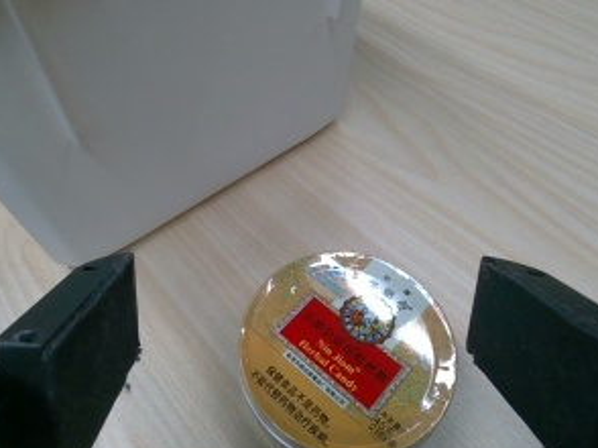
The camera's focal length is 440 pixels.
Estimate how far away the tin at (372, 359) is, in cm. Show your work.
Physical size ≈ 6.7 cm
Edges: (241, 359), (454, 359)
Size in pixels = 454 − 241 = 213 px
Distance from the camera = focal length × physical size ÷ size in pixels = 440 × 6.7 ÷ 213 = 13.8 cm
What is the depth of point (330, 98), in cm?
20.7
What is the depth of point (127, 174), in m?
0.16
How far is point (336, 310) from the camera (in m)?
0.15
